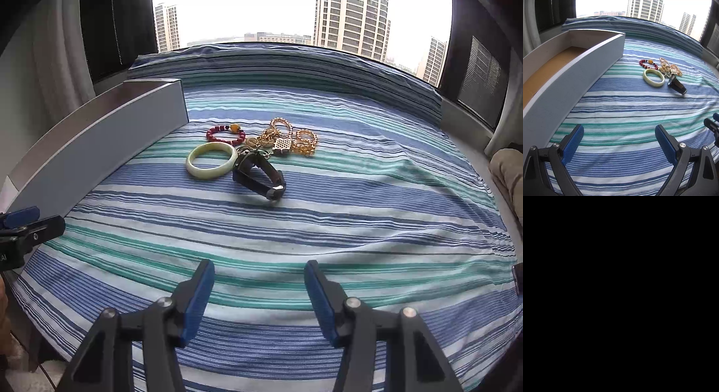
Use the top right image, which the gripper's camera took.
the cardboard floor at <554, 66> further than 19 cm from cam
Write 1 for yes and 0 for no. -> 1
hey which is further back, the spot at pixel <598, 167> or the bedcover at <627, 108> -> The bedcover at <627, 108>.
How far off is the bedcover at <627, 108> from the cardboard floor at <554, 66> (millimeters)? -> About 333 mm.
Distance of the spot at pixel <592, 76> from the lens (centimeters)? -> About 23.3 cm.
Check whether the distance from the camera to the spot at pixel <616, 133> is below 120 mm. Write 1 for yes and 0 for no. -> 0
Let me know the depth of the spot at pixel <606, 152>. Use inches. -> About 6.2 in.
